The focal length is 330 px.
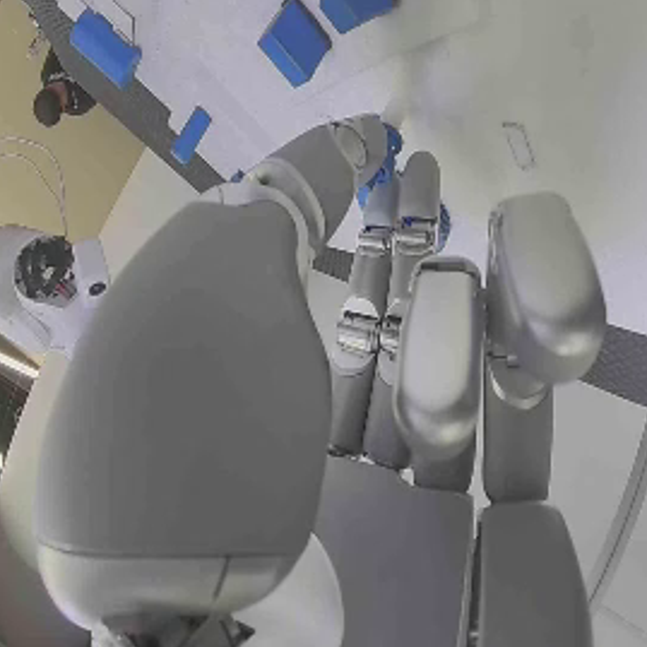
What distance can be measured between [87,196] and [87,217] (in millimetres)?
133

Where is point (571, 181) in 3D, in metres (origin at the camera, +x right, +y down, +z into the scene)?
(0.096, -0.040, 0.101)

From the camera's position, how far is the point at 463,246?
19.2 cm

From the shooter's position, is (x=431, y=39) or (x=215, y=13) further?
(x=215, y=13)

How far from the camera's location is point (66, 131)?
5.813 ft

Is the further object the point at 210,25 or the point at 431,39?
the point at 210,25

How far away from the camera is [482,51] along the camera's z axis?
0.082m

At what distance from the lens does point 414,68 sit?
0.339ft

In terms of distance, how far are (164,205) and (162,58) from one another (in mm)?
1625

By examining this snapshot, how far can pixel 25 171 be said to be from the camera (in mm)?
1558

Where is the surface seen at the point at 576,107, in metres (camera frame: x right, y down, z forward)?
(0.081, -0.051, 0.076)

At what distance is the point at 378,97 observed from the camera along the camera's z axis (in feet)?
0.418

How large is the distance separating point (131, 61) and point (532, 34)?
0.282 meters

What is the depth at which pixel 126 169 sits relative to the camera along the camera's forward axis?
1990 millimetres

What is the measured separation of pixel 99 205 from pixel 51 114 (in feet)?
2.300

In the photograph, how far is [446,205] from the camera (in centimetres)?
16.8

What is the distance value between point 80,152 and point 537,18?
2.710 meters

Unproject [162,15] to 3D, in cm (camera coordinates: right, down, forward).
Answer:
(-10.0, -15.1, 15.0)

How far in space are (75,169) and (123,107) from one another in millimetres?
2119

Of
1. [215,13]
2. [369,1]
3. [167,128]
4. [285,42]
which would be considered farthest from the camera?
[167,128]

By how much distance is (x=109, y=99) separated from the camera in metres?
0.456

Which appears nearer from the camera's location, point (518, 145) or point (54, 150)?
point (518, 145)

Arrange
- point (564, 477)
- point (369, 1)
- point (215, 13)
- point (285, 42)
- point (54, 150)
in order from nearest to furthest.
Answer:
point (369, 1)
point (285, 42)
point (215, 13)
point (564, 477)
point (54, 150)
